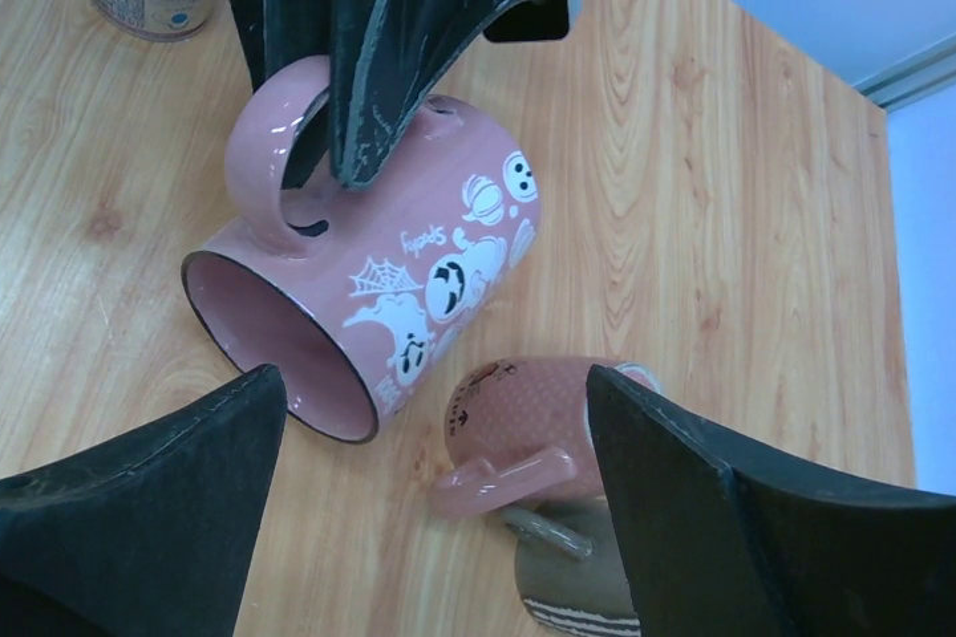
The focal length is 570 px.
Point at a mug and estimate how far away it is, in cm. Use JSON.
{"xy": [340, 284], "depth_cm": 16.5}
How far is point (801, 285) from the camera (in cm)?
43.4
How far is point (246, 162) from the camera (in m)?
0.143
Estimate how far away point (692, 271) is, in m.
0.380
